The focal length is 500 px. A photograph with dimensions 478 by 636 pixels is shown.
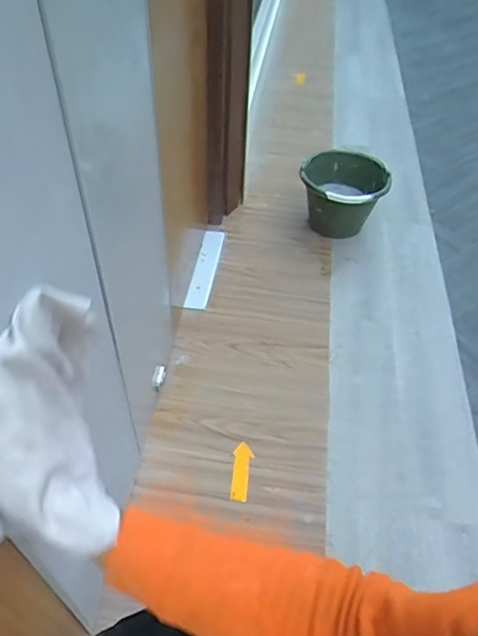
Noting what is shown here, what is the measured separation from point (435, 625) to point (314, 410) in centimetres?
71.5

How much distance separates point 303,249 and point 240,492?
71.3cm

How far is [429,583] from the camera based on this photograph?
825mm

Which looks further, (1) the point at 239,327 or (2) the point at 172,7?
(1) the point at 239,327

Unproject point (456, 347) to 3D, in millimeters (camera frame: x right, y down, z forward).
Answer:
(500, 67, 1158)

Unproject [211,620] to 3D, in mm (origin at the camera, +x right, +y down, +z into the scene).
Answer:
(-22, 242, 402)

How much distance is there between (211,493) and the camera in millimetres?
926

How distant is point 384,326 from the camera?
119.7cm

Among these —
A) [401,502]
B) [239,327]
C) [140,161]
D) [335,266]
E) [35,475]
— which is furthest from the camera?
[335,266]

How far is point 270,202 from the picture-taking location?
153.0cm

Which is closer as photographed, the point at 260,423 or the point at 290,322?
the point at 260,423

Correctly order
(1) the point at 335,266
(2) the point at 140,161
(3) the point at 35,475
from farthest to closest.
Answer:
(1) the point at 335,266
(2) the point at 140,161
(3) the point at 35,475

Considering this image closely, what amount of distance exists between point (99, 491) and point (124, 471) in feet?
1.626

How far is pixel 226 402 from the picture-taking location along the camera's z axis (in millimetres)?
1053

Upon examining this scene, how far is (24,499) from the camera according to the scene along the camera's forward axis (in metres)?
0.381

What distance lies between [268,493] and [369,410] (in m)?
0.288

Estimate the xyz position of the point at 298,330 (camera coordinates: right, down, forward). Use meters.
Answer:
(0.140, 0.031, 1.198)

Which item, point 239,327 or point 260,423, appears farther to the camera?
point 239,327

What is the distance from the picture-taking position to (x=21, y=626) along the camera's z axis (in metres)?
0.512

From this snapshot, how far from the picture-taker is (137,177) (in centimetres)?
85.5

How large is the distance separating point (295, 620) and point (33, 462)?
23.8 centimetres

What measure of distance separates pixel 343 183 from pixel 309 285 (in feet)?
1.238

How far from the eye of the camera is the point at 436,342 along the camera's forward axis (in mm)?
1165
